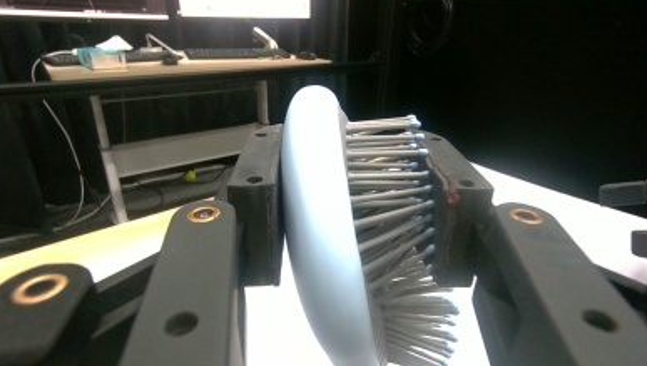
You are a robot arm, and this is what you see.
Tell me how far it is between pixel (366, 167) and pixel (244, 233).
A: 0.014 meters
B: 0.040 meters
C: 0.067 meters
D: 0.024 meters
B: 0.040 meters
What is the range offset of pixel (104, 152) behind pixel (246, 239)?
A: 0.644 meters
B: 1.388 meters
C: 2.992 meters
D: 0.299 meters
B: 1.388 meters
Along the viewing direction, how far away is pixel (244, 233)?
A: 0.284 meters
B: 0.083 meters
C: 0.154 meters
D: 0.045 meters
B: 0.083 meters
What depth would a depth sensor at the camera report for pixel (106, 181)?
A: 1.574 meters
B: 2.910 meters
A: 1.574 meters
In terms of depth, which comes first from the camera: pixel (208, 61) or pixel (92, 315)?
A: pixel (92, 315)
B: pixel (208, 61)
A: pixel (92, 315)
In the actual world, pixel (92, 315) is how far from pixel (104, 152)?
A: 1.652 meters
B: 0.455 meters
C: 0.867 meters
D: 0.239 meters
A: 1.652 meters
